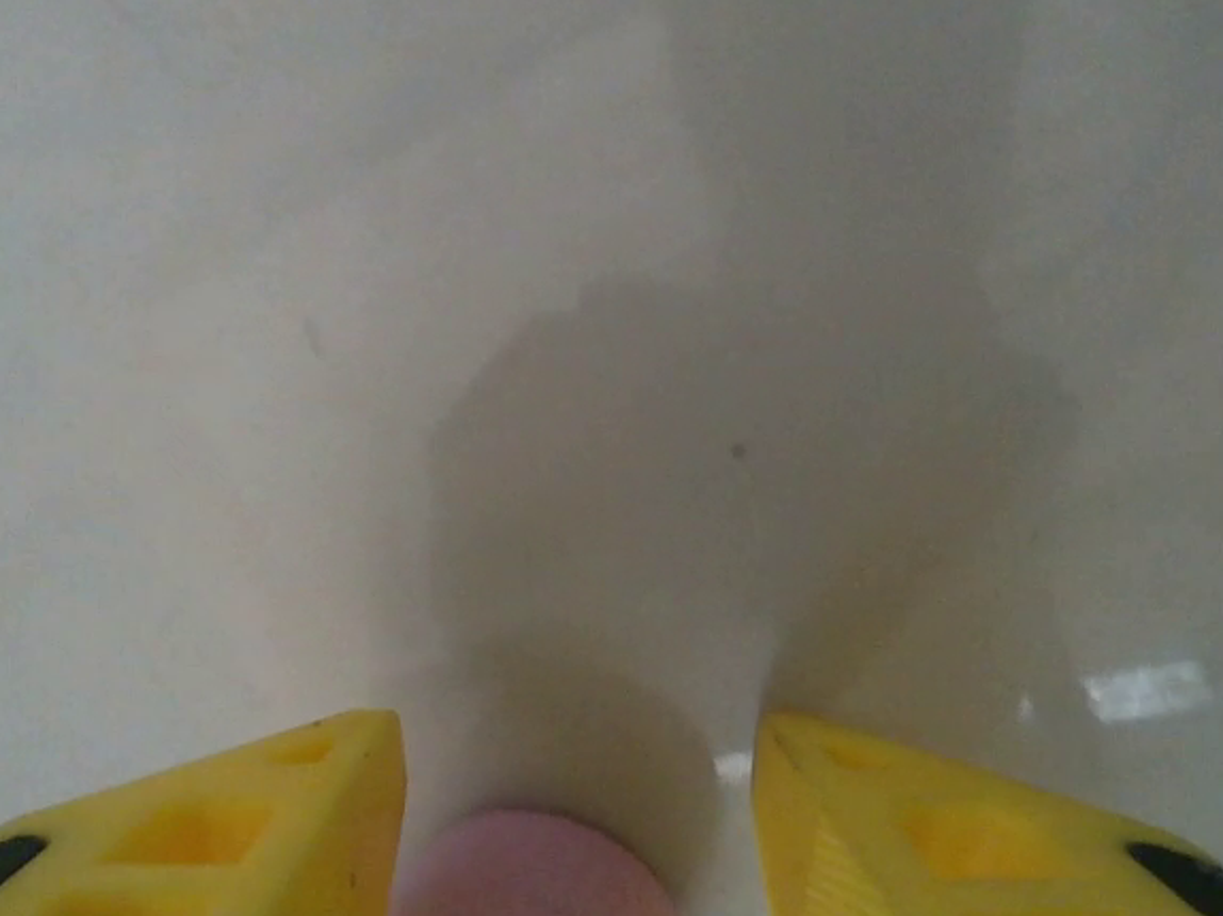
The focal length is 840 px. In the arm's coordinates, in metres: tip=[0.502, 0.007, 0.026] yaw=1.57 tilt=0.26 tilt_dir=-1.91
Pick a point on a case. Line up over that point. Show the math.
Case: pixel (540, 895)
Where the gripper would land: (590, 718)
Gap right in the image: about -0.003 m
Gap up in the image: about -0.014 m
Image right, in the arm's axes = (cos(yaw), sin(yaw)) = (cos(1.57), sin(1.57)) = (0.001, 1.000)
Image up, in the arm's axes = (-sin(yaw), cos(yaw)) = (-1.000, 0.001)
Move = gap right * image right + gap up * image up = -0.003 * (0.001, 1.000) + (-0.014) * (-1.000, 0.001) = (0.014, -0.003) m
Target = tip + move = (0.502, 0.007) + (0.014, -0.003) = (0.516, 0.004) m
Length of the move = sqrt(0.014^2 + (-0.003)^2) = 0.014 m
Lined up before moving (within 0.02 m)? 0.014 < 0.02, so yes
